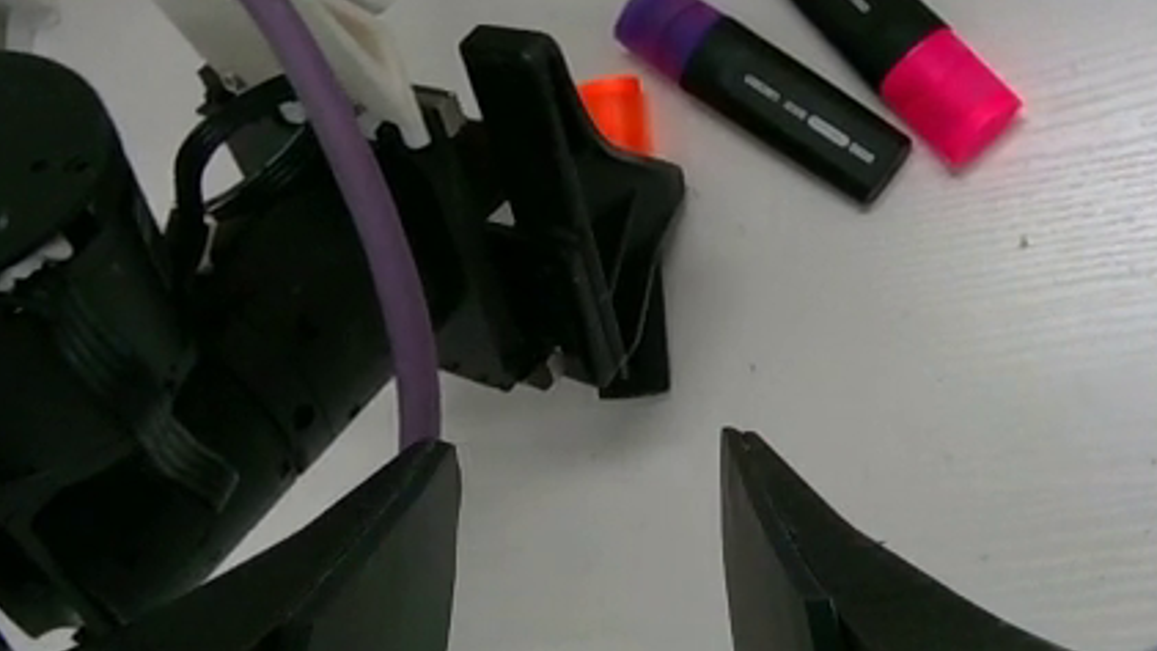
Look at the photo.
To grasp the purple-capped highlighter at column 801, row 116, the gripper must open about 2.6 centimetres.
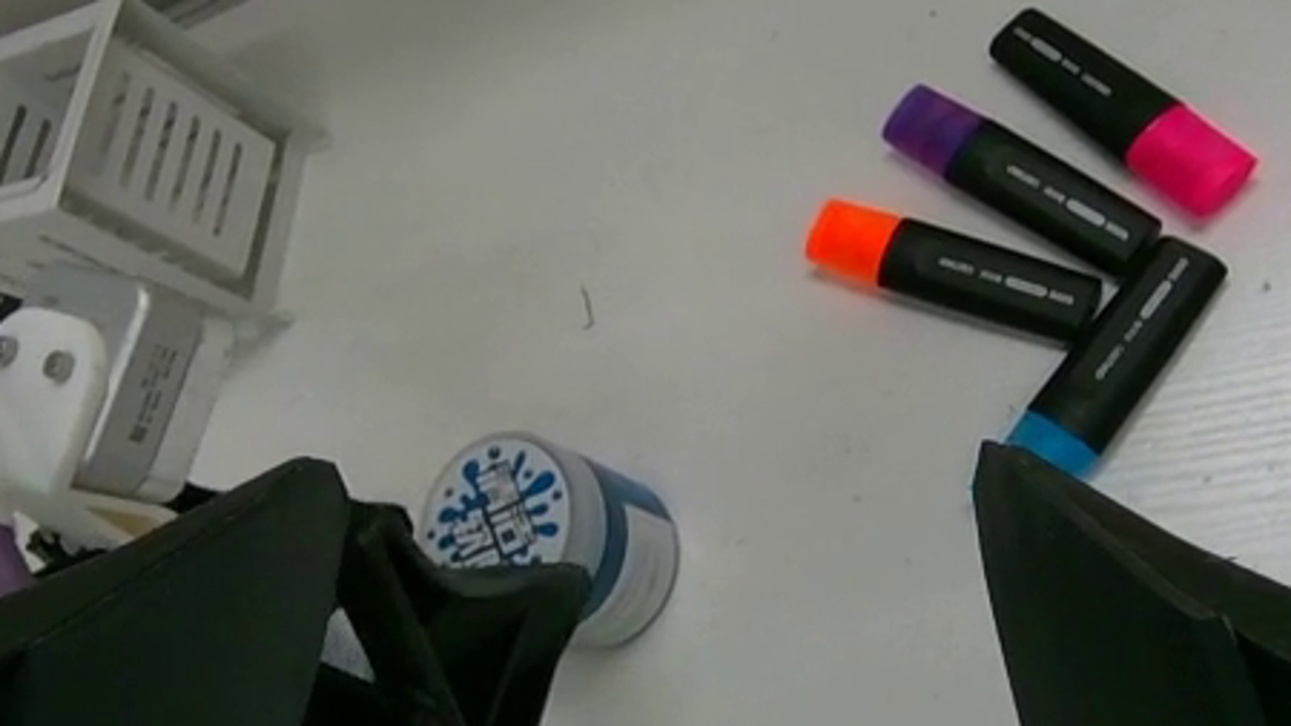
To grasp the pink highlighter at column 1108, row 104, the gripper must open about 2.5 centimetres.
